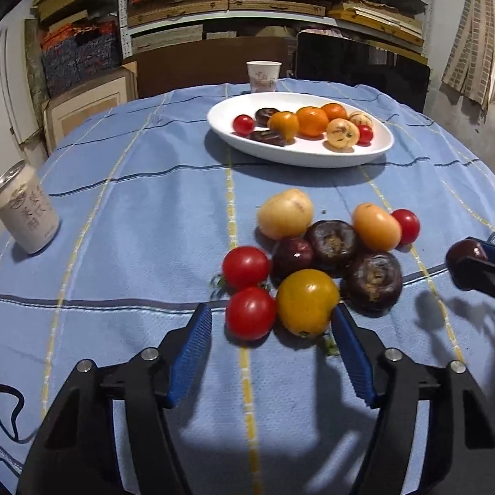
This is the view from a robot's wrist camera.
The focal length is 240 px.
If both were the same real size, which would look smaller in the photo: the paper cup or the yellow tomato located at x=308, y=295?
The paper cup.
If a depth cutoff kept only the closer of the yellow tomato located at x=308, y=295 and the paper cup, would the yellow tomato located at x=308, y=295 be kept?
Yes.
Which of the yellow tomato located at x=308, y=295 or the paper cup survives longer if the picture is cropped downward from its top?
The yellow tomato.
